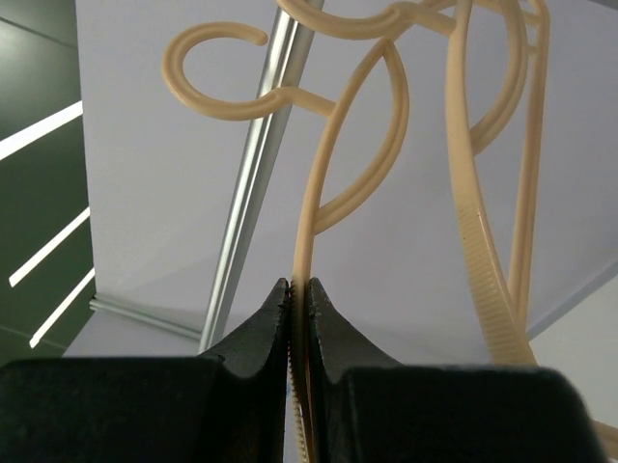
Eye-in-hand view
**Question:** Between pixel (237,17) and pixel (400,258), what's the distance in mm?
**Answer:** 485 mm

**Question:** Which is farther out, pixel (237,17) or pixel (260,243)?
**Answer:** Pixel (260,243)

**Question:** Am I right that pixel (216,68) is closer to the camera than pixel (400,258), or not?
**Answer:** Yes

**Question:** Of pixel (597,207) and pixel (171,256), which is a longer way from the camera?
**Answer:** Pixel (171,256)

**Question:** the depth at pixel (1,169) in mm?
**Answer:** 1151 mm

